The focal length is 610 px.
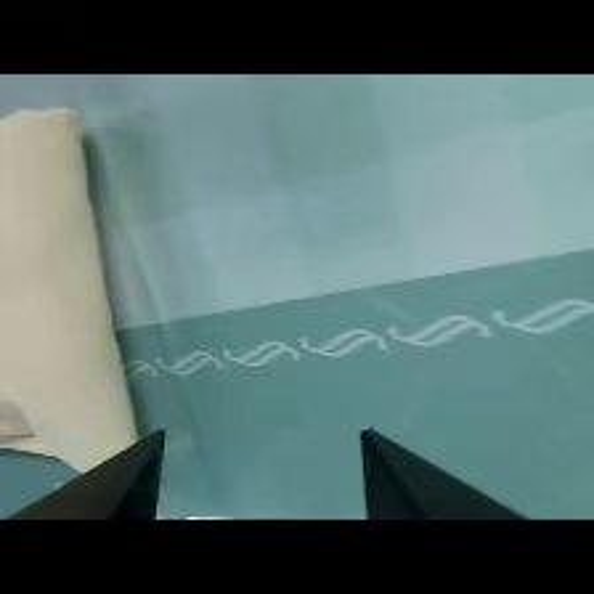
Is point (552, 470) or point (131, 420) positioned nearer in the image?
point (552, 470)

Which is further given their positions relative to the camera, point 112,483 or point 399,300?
point 399,300

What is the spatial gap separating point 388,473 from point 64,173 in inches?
6.85

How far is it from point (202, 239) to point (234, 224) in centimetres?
1.6

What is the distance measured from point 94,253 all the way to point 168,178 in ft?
0.165

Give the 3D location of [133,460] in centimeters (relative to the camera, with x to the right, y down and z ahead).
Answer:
(-3.4, 3.5, 16.5)

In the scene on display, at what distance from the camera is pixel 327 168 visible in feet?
0.687

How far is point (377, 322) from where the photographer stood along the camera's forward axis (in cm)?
22.0

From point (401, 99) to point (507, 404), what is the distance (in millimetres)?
108

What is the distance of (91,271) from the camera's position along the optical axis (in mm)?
262

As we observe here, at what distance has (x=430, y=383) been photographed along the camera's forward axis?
0.219 meters

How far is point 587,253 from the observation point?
18.4 cm

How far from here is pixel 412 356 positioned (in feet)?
0.717

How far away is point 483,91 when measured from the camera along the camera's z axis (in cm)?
18.3

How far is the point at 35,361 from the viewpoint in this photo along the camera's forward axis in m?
0.276

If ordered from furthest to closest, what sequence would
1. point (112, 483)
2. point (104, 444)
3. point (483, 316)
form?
point (104, 444) > point (483, 316) > point (112, 483)

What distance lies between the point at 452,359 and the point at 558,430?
0.041 metres

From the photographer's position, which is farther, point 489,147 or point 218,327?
point 218,327

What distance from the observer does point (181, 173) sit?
9.18 inches

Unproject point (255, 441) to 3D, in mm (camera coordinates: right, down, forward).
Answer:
(-1, 48, 263)

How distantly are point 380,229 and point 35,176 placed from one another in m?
0.143

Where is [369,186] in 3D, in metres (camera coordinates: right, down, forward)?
(0.038, -0.048, 0.205)

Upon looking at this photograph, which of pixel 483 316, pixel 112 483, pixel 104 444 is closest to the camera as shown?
pixel 112 483
